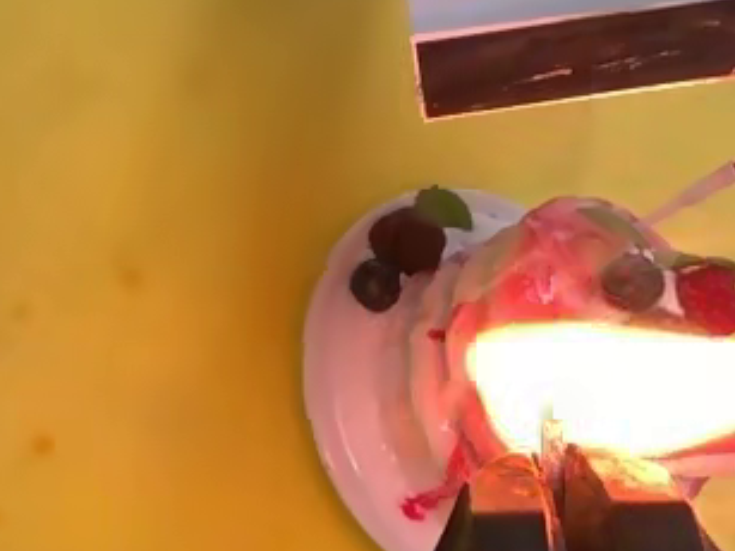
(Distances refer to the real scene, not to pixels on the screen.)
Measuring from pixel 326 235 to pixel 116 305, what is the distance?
67 mm

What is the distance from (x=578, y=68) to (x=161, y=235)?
0.145 m

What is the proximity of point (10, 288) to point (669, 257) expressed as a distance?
0.157 m

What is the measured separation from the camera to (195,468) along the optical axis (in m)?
0.237

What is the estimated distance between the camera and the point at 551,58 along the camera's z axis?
13.4 cm

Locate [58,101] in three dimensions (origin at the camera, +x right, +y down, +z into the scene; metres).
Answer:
(-0.076, -0.042, 0.247)

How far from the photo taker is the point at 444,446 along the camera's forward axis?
0.244 m

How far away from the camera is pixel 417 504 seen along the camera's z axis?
248 millimetres

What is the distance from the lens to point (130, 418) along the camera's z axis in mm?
232

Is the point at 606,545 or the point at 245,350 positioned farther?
the point at 245,350

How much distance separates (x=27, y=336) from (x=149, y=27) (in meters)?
0.092

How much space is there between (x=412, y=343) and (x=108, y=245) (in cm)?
8.1

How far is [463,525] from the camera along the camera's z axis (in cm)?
7.8

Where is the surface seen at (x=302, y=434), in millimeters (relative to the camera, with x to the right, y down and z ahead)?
(-17, 44, 256)

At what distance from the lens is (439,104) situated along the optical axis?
0.137 metres

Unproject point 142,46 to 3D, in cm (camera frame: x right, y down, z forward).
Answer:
(-5.9, -6.0, 26.4)

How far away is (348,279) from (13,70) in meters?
0.097

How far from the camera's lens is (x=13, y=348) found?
8.83 inches

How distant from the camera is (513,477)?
8.6cm

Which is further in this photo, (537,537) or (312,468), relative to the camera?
(312,468)

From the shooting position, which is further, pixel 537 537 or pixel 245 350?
pixel 245 350
